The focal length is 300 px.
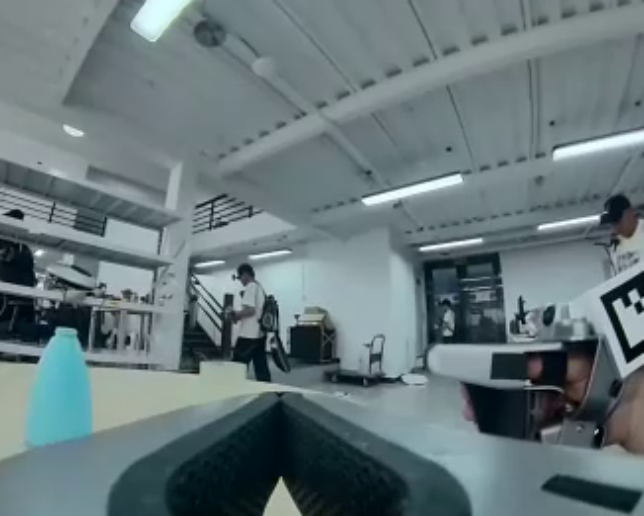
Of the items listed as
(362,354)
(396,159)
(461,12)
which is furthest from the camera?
(362,354)

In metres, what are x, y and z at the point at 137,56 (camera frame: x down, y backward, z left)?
(-1.614, -1.775, 1.407)

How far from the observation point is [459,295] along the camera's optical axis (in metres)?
5.58

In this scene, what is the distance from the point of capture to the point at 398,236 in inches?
214.88

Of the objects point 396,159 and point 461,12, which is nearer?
point 461,12

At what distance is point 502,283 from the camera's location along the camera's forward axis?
5.31 metres

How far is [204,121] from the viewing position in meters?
2.68

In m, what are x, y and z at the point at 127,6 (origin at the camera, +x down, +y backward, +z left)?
(-1.718, -1.355, 1.246)

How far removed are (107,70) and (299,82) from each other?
1660 mm

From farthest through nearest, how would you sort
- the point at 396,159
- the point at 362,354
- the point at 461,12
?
1. the point at 362,354
2. the point at 396,159
3. the point at 461,12

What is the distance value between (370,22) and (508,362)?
2.30 meters

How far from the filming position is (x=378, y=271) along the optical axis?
516.3 centimetres

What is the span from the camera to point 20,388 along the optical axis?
0.36 m

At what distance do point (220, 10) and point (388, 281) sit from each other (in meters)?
4.44

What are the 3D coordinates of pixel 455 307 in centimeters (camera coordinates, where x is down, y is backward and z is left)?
(94.6, -558.9, -256.9)

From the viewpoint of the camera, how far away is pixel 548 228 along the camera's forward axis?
15.191 feet

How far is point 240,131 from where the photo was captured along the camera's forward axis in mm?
2888

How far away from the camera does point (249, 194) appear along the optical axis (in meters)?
3.87

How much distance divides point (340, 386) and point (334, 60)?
4257 mm

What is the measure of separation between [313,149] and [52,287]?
9.380ft

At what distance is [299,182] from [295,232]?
3.874 ft

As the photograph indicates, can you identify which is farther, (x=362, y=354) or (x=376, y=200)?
(x=362, y=354)

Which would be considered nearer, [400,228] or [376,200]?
[376,200]
